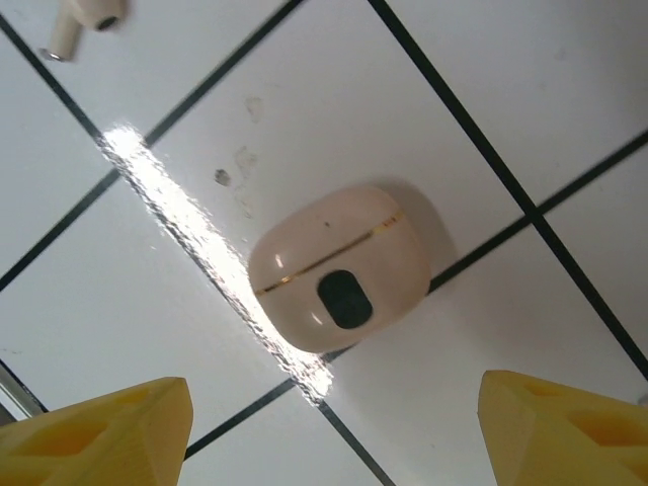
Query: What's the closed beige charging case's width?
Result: Maybe 2.1 in.
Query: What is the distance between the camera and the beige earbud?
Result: Around 5.1 in.
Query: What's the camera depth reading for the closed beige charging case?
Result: Roughly 4.6 in.
